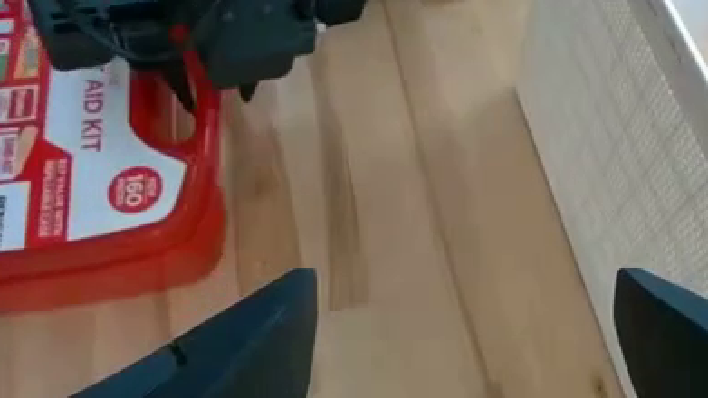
L/R offset from the jaws to the red first-aid case at (51, 149)	left 9 inches
the red first-aid case at (51, 149) along-axis offset from the jaw tips	9 inches
